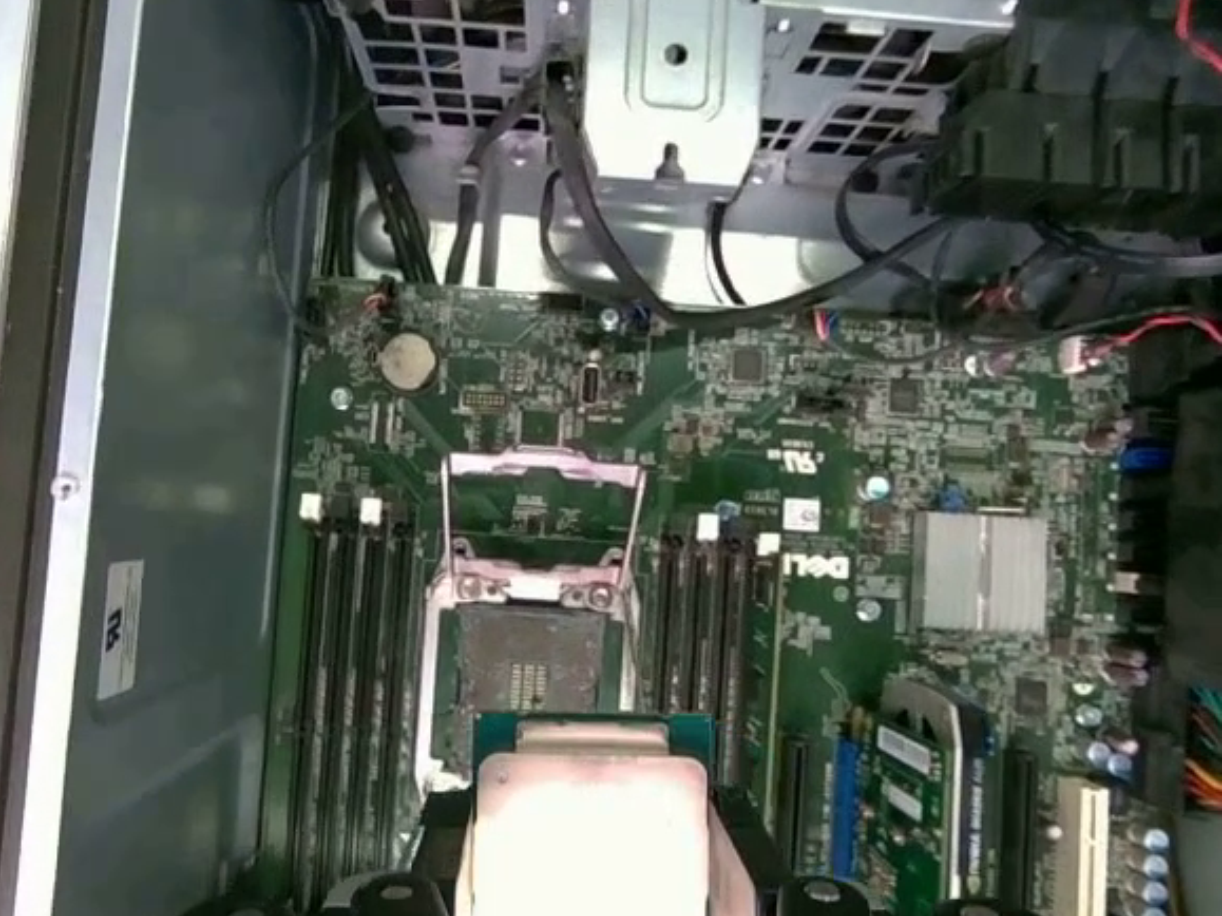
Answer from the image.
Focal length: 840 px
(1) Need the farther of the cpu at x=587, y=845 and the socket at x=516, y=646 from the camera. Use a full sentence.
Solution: Measured from the camera, the farther of the cpu at x=587, y=845 and the socket at x=516, y=646 is the socket.
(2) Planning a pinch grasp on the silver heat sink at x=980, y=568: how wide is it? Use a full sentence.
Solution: Width-wise, the silver heat sink at x=980, y=568 comes in at 0.047 m.
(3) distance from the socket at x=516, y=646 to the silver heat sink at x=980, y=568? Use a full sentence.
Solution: Going straight from the socket at x=516, y=646 to the silver heat sink at x=980, y=568 covers 0.166 m.
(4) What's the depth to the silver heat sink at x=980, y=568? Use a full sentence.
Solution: The camera sees the silver heat sink at x=980, y=568 at a depth of 0.293 m.
